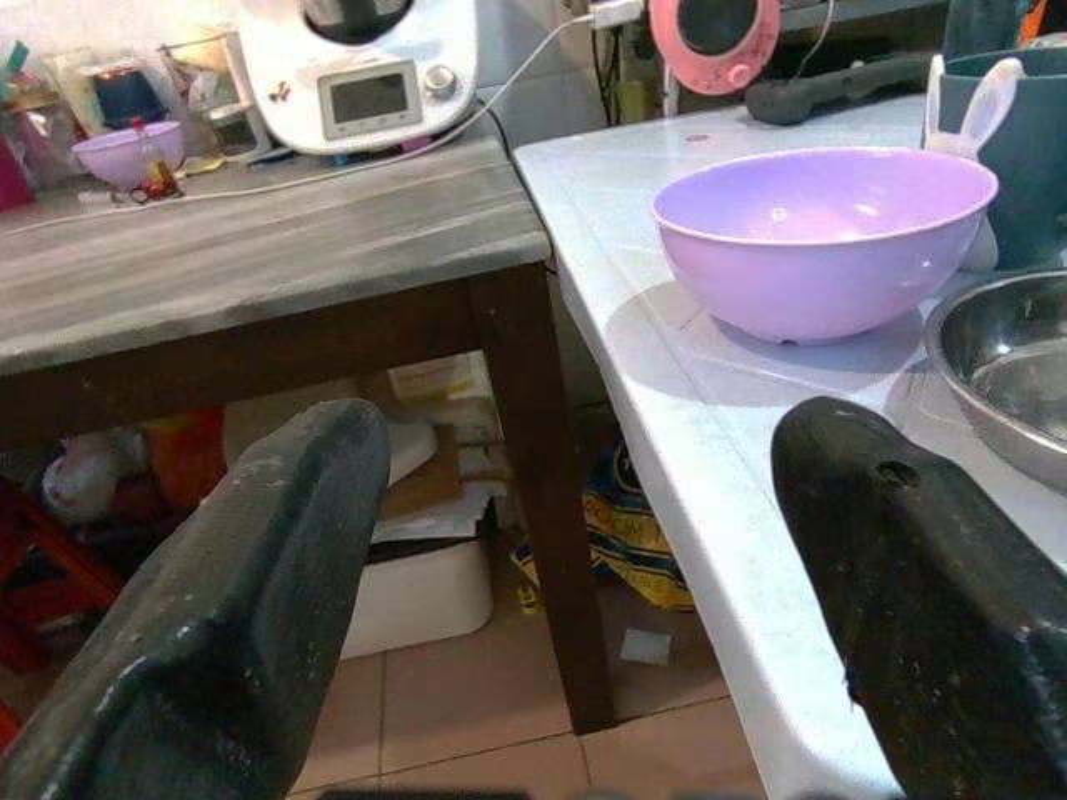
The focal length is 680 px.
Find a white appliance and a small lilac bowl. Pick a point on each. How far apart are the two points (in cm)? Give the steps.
White appliance: at (350, 75), depth ~ 79.5 cm
Small lilac bowl: at (802, 245), depth ~ 24.6 cm
Offset across the image ~ 45.4 cm
Depth offset = 79.5 - 24.6 = 54.9 cm
Total distance = sqrt(offset across the image**2 + depth offset**2) = sqrt(45.4**2 + 54.9**2) = 71.2 cm
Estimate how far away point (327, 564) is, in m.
0.076
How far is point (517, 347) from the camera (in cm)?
55.3
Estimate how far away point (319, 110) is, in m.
0.790
